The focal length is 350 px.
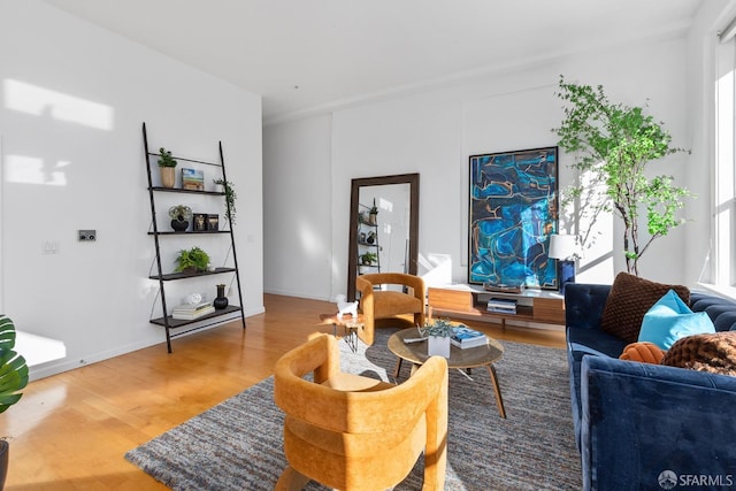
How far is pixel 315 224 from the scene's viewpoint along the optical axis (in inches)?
234

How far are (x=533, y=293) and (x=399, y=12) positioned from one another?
3160 millimetres

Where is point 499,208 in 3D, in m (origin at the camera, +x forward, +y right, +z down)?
(4.33, 1.63, -0.46)

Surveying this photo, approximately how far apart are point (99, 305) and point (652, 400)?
413 centimetres

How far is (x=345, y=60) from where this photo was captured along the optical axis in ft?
13.5

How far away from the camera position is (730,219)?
9.24ft

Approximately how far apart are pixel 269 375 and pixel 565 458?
216 cm

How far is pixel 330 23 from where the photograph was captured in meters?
3.36

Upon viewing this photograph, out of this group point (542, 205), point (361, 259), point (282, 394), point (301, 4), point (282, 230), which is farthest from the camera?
point (282, 230)

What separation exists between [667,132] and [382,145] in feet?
10.8

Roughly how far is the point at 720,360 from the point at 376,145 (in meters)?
4.65

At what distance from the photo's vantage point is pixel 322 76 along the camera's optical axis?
4547 millimetres

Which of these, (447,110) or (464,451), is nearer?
(464,451)

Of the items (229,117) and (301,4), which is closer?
(301,4)

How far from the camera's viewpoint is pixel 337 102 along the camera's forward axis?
5383 millimetres

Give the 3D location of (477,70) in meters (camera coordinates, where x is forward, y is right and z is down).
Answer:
(4.32, 1.36, -2.16)

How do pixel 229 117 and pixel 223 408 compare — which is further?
pixel 229 117

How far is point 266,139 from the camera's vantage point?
6492 mm

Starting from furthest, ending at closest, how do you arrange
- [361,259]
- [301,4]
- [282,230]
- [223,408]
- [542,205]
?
[282,230] > [361,259] > [542,205] > [301,4] > [223,408]

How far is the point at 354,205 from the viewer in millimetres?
5414

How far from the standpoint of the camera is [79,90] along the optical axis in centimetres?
317

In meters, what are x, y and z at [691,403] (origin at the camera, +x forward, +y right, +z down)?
(1.05, 0.97, 0.47)

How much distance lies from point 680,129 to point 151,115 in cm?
546
